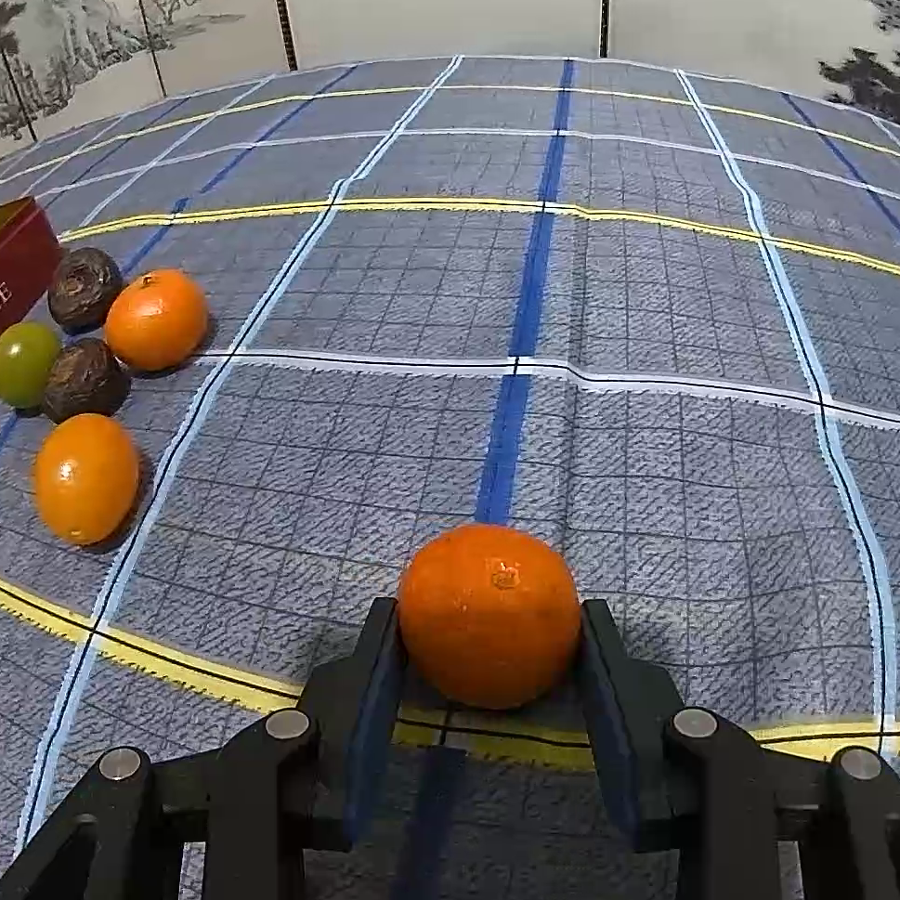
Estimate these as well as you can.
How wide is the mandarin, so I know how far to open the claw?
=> I'd put it at 35 mm.
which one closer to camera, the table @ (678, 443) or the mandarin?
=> The mandarin sits closer.
